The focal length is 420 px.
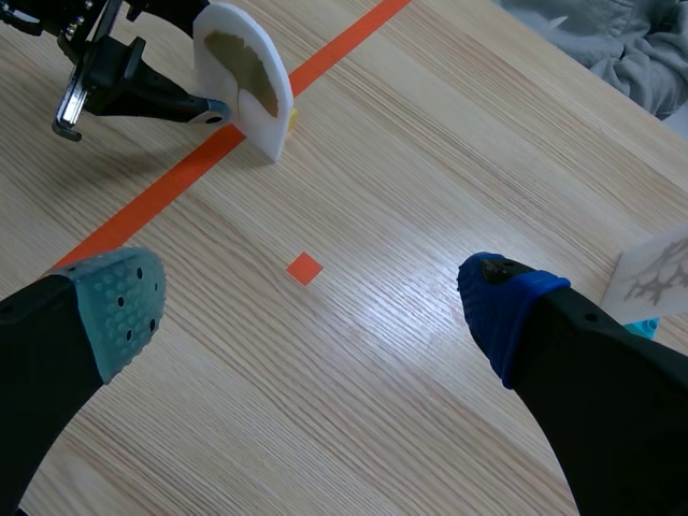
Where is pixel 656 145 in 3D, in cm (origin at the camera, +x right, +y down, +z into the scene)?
(32.8, -11.8, 44.3)

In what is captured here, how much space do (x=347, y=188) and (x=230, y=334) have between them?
146 millimetres

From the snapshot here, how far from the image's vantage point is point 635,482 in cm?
6.5

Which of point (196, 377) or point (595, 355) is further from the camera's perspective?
point (196, 377)

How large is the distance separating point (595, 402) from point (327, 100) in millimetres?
344

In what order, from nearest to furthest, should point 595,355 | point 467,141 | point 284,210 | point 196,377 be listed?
1. point 595,355
2. point 196,377
3. point 284,210
4. point 467,141

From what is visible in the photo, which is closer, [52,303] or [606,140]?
[52,303]

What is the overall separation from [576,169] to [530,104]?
0.266ft

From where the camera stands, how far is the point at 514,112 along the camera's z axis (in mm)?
416

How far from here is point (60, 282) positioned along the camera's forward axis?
3.34 inches

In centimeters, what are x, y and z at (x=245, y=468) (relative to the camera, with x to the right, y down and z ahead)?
(-6.3, 12.8, 25.2)

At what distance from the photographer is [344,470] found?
0.866 feet

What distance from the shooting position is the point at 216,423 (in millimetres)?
258

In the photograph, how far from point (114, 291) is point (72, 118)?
0.612 ft

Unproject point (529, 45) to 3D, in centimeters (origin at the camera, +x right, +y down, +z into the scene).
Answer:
(19.8, -23.3, 45.9)

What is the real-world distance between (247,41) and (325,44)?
153 millimetres

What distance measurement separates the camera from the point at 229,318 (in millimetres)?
283

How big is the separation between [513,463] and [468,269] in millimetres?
239

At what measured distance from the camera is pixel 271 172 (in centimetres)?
33.1

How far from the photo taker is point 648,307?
0.297m

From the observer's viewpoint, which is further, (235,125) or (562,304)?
(235,125)

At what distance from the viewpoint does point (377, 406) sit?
283 mm

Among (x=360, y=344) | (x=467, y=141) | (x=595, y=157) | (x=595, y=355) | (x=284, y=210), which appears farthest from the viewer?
(x=595, y=157)
